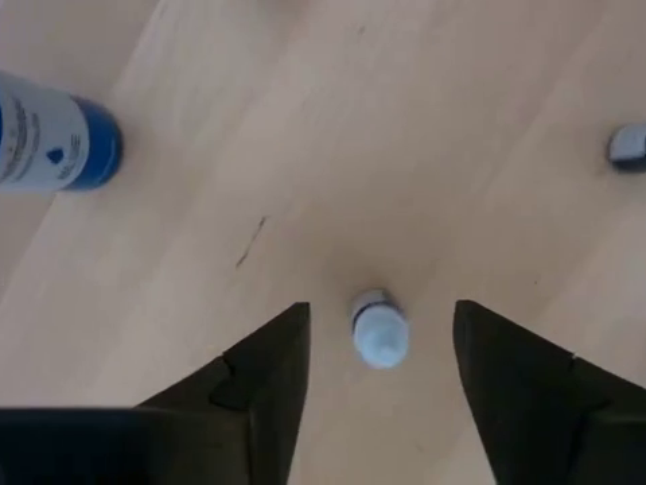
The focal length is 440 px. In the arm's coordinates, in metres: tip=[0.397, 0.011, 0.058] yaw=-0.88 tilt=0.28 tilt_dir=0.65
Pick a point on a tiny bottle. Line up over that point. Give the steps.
Tiny bottle: pixel (380, 330)
Where the gripper would land: (373, 289)
Error right in the picture ≈ 0.001 m
Error up in the picture ≈ -0.008 m
Picture right, in the arm's axes = (cos(yaw), sin(yaw)) = (cos(-0.88), sin(-0.88)) = (0.637, -0.771)
Picture up, in the arm's axes = (-sin(yaw), cos(yaw)) = (0.771, 0.637)
Move = error right * picture right + error up * picture up = 0.001 * (0.637, -0.771) + (-0.008) * (0.771, 0.637) = (-0.006, -0.006) m
Goal = tip + move = (0.397, 0.011) + (-0.006, -0.006) = (0.391, 0.005) m
Distance to move = sqrt((-0.006)^2 + (-0.006)^2) = 0.008 m
Lined up before moving (within 0.02 m)? 0.008 < 0.02, so yes
